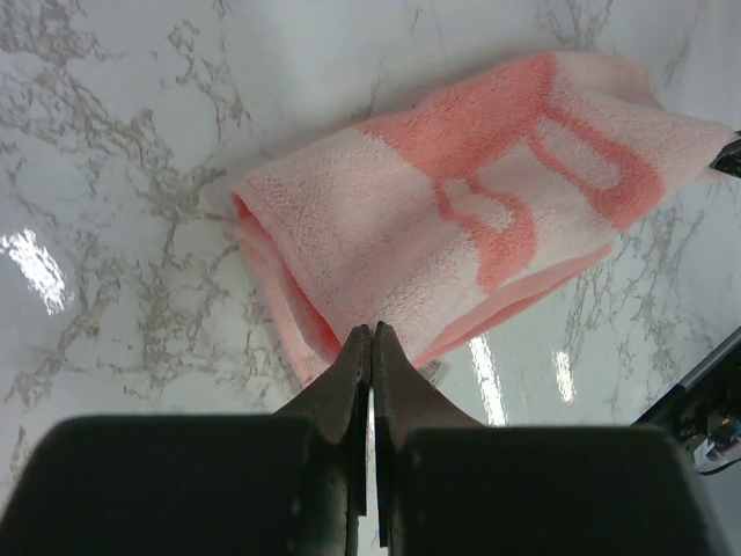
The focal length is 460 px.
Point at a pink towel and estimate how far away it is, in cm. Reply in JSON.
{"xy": [463, 209], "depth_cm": 19.4}
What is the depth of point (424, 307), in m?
0.167
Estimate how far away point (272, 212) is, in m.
0.178
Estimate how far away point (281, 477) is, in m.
0.033
